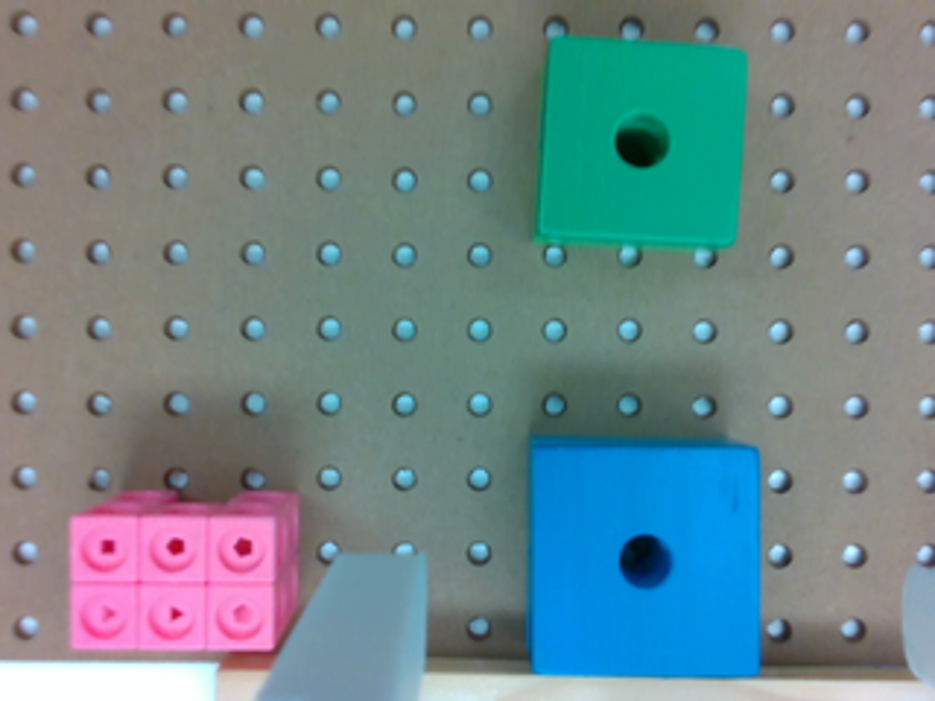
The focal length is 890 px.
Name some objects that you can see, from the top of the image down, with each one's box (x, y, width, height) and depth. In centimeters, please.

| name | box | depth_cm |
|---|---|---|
| green cube | [535, 38, 213, 210] | 29.0 |
| blue cube | [529, 438, 231, 240] | 30.0 |
| pink linking cube block | [231, 491, 70, 61] | 28.9 |
| pink linking cube block | [108, 491, 70, 14] | 28.9 |
| pink linking cube block | [140, 502, 79, 82] | 26.3 |
| pink linking cube block | [207, 502, 88, 82] | 26.6 |
| pink linking cube block | [70, 502, 82, 79] | 26.3 |
| pink linking cube block | [278, 558, 20, 79] | 28.4 |
| pink linking cube block | [207, 570, 88, 81] | 26.5 |
| pink linking cube block | [70, 584, 67, 64] | 26.4 |
| pink linking cube block | [137, 584, 70, 67] | 26.5 |

